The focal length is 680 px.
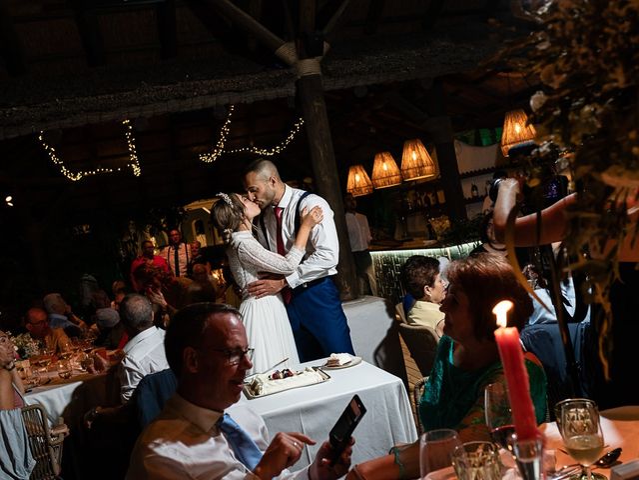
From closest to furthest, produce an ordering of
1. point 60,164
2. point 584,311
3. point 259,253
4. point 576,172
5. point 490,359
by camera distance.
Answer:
point 576,172
point 490,359
point 584,311
point 259,253
point 60,164

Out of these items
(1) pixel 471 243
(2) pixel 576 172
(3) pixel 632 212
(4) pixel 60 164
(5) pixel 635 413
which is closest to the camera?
(2) pixel 576 172

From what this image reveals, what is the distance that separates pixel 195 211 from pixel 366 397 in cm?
1964

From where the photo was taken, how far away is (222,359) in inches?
75.0

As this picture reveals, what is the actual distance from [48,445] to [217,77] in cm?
364

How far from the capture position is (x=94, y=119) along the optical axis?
6000 mm

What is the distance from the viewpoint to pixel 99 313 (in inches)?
244

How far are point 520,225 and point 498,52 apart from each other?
3.04ft

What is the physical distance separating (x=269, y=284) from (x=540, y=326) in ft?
5.70

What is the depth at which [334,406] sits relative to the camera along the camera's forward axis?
2.92 meters

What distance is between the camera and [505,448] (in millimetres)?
1388

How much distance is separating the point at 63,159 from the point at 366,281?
616 cm

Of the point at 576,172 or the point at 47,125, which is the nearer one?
the point at 576,172

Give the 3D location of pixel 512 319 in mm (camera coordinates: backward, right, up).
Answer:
(-2062, 587, -241)

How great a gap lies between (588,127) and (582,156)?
0.04m

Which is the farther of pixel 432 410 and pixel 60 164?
pixel 60 164

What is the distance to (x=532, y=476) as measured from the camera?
0.94 metres

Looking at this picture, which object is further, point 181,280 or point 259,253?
point 181,280

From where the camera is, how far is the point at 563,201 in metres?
1.77

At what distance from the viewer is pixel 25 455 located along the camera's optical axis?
12.8ft

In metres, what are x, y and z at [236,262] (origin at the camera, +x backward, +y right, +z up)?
(-4.22, -0.52, -0.14)

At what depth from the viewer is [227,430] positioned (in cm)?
202

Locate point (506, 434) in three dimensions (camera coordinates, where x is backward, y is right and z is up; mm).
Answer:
(-1346, 371, -385)
